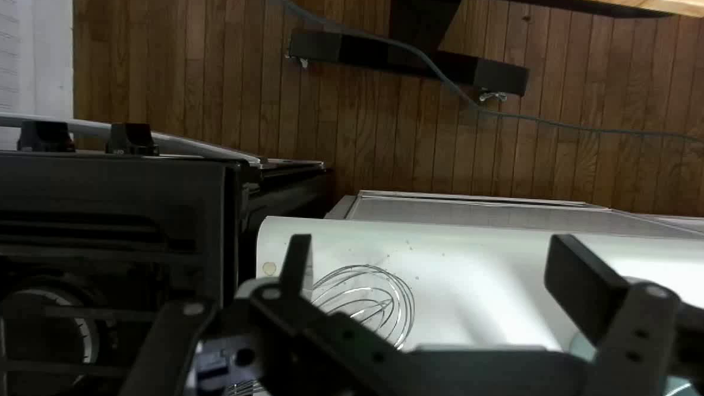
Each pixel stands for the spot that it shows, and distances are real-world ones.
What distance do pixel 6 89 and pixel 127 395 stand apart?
1.317m

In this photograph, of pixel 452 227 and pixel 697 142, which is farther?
pixel 697 142

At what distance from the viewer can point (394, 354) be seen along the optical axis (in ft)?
0.285

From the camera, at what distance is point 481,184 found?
1200 millimetres

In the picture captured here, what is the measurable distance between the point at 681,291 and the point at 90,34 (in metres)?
1.413

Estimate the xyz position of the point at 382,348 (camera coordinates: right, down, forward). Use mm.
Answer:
(6, 31, 88)

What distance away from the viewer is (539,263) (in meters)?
0.366

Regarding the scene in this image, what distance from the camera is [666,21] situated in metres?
1.165

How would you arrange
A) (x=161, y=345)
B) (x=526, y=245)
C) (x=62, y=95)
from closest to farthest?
(x=161, y=345), (x=526, y=245), (x=62, y=95)

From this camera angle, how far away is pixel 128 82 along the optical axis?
1.216 meters

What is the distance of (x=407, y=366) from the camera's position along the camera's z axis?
0.267 feet

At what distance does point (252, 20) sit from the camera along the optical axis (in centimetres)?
118.1

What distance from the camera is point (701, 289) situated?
362 millimetres

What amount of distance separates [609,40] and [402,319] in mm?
1155

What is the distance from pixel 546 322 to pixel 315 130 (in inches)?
36.20

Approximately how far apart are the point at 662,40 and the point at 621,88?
15.9 cm

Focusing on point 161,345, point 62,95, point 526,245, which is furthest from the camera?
point 62,95

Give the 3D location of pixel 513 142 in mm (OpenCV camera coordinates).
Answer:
(438, -150, 1188)

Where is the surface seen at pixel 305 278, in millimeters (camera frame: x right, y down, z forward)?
(-14, 24, 131)

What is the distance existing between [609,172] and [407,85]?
596 millimetres

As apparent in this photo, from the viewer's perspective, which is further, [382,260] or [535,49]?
[535,49]

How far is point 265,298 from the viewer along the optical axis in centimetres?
11.3

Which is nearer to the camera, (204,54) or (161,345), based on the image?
(161,345)
